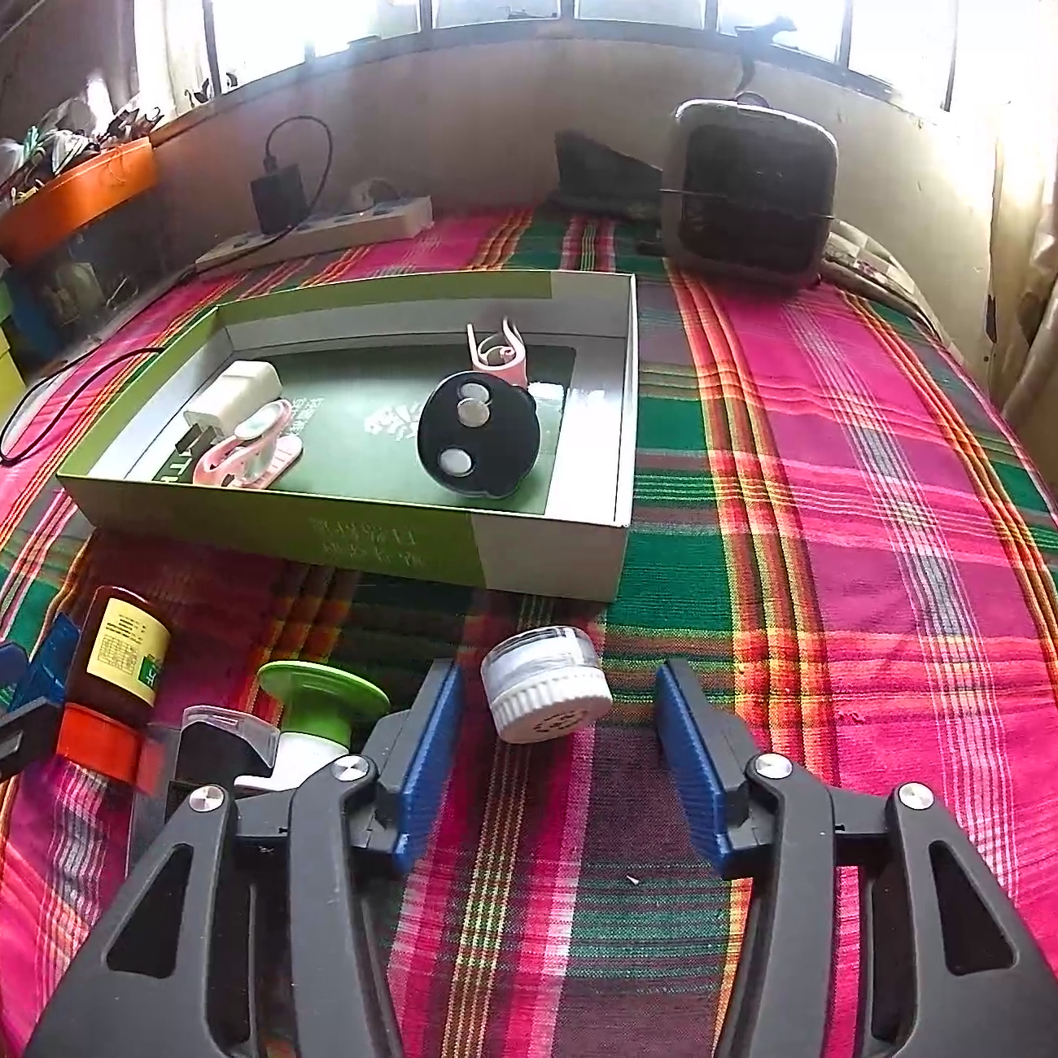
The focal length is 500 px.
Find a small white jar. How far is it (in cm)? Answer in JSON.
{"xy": [547, 684], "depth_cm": 10.2}
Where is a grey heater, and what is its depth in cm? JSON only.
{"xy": [754, 188], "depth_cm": 24.3}
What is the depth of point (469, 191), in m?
0.425
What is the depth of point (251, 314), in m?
0.230
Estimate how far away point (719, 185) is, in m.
0.248
